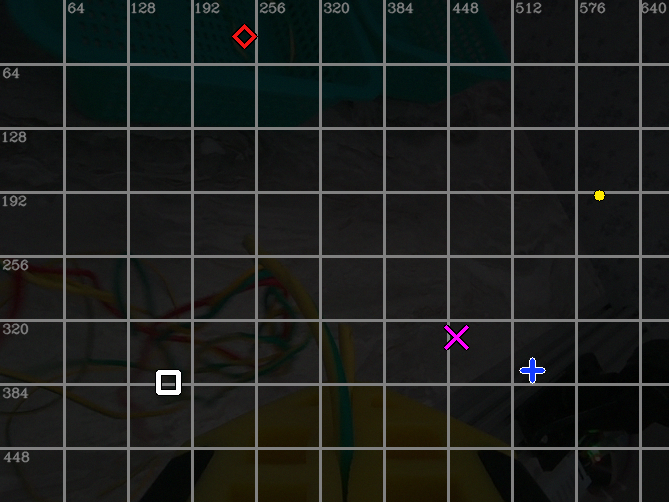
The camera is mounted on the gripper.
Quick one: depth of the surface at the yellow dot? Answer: The camera is 28.1 inches from the surface at the yellow dot.
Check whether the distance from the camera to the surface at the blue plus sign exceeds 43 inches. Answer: no
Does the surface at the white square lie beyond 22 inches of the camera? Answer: no
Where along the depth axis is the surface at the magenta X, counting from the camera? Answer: The camera is 17.5 inches from the surface at the magenta X.
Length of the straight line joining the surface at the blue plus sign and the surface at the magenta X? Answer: Roughly 5.1 inches.
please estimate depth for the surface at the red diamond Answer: Around 17.3 inches.
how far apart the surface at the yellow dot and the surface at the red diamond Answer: Around 25.2 inches.
